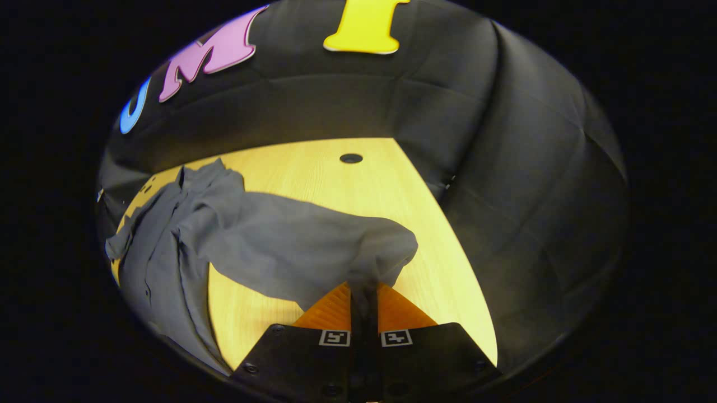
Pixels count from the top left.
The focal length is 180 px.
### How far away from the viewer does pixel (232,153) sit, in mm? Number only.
435

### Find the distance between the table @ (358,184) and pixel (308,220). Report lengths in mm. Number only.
116

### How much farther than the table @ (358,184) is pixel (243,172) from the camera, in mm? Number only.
48

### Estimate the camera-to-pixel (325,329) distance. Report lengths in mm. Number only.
67

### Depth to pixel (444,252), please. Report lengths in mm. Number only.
199

